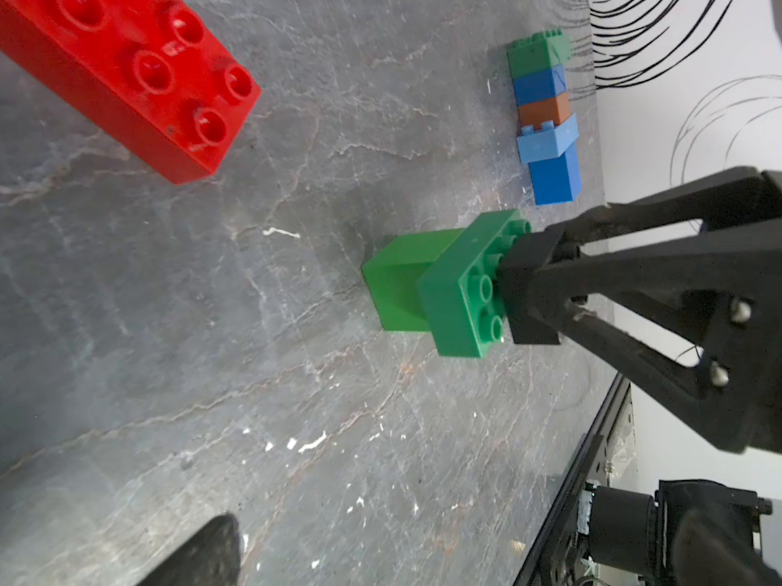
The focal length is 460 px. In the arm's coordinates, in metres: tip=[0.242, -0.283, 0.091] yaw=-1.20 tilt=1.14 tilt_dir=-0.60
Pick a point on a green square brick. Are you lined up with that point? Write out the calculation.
Green square brick: at (456, 285)
Spot straight below the gripper: (208, 468)
Offset right in the image ≈ 0.054 m
Offset up in the image ≈ 0.052 m
Image right, in the arm's axes = (cos(yaw), sin(yaw)) = (cos(-1.20), sin(-1.20)) = (0.362, -0.932)
Image up, in the arm's axes = (-sin(yaw), cos(yaw)) = (0.932, 0.362)
Move = offset right * image right + offset up * image up = 0.054 * (0.362, -0.932) + 0.052 * (0.932, 0.362) = (0.068, -0.032) m
New position = tip + move = (0.242, -0.283) + (0.068, -0.032) = (0.310, -0.315) m
Length of the move = sqrt(0.068^2 + (-0.032)^2) = 0.075 m
Lined up (within 0.02 m)? 0.075 >= 0.02, so no
